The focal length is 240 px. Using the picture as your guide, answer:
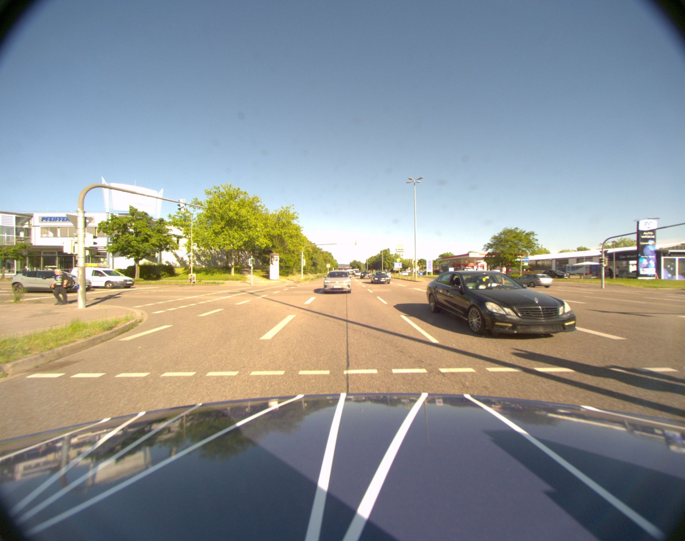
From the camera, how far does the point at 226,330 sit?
280 inches

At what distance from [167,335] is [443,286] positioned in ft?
28.8

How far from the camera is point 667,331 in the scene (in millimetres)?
6308

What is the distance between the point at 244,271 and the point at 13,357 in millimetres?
45416

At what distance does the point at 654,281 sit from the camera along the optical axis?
1115 inches

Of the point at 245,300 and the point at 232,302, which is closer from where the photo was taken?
the point at 232,302

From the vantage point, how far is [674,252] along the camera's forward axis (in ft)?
103

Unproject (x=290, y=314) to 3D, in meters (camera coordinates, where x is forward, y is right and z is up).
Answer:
(9.39, -2.09, -1.61)

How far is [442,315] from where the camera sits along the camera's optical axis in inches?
340

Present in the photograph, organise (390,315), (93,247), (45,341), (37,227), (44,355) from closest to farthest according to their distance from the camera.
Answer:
(44,355)
(45,341)
(390,315)
(93,247)
(37,227)

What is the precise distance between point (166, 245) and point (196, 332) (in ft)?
110

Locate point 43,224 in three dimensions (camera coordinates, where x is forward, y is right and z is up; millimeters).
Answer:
(39552, -49354, 8065)

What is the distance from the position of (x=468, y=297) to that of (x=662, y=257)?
45490mm

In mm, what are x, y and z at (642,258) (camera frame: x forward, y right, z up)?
(30456, 37862, 1901)

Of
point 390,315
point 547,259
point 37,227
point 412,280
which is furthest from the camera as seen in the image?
point 547,259

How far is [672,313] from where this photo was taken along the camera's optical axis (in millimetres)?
9171

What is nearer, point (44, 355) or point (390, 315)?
point (44, 355)

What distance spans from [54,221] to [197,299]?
4673 centimetres

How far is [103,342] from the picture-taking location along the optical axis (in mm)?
5692

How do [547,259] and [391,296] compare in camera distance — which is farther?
[547,259]

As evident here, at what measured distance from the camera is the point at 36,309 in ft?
35.4

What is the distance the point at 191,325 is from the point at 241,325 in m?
1.67

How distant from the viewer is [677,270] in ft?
119
